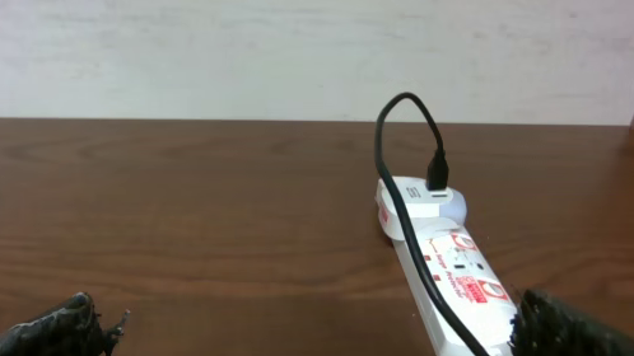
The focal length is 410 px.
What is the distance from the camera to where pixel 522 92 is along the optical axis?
0.619 metres

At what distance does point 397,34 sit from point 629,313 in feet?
1.335

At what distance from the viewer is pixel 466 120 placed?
2.080 feet

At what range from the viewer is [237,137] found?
0.558 metres

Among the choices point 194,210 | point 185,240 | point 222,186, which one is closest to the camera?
point 185,240

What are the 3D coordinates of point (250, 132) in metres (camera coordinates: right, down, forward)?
(-0.094, -0.063, 0.576)

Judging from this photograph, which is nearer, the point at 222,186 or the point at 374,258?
the point at 374,258

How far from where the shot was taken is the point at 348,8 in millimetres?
546

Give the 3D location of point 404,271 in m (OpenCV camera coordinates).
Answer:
(0.072, 0.078, 0.346)

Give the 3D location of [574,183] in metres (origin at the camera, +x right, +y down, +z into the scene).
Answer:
(0.295, 0.007, 0.483)

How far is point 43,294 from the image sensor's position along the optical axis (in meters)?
0.310

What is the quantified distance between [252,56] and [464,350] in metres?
0.449

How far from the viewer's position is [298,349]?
0.278m

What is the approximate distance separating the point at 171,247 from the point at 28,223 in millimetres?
154

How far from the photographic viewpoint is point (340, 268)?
0.348m

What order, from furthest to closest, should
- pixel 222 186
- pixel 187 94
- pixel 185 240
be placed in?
pixel 187 94 → pixel 222 186 → pixel 185 240

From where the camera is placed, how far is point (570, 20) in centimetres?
57.3

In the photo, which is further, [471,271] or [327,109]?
[327,109]

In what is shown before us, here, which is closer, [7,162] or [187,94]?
[7,162]

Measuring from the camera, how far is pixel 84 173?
0.467 meters

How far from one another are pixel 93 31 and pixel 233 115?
214mm

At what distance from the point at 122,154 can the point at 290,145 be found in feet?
0.699

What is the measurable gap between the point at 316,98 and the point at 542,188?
1.027 feet
